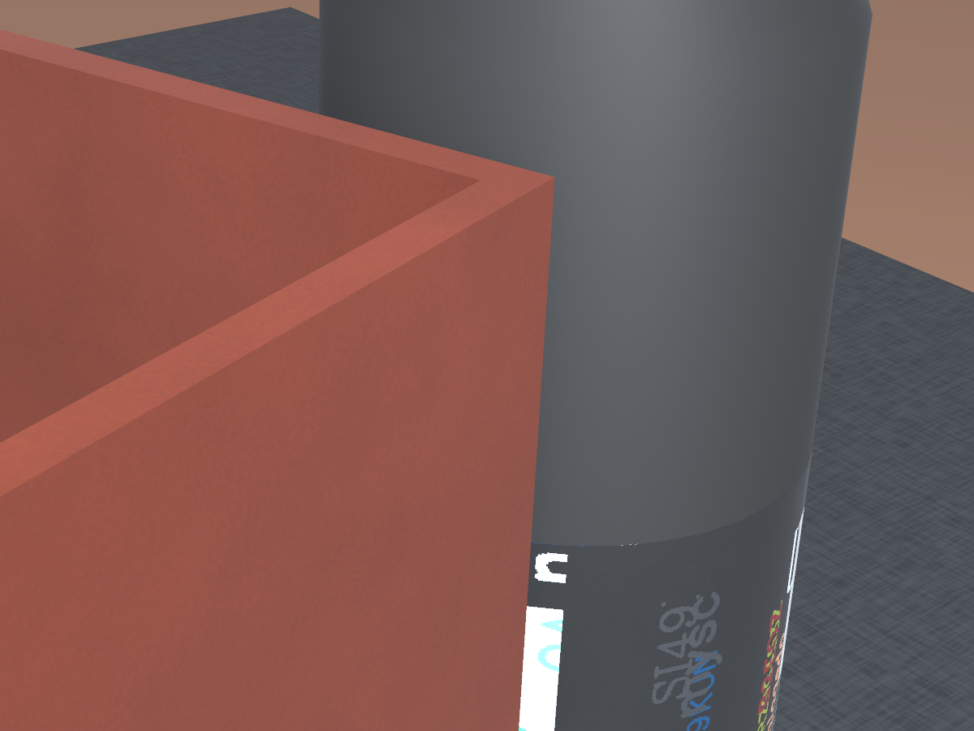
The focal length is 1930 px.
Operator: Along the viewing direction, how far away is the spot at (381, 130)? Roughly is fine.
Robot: About 29cm
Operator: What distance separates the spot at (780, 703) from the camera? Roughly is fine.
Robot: About 53cm
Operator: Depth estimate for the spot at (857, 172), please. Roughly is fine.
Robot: About 342cm
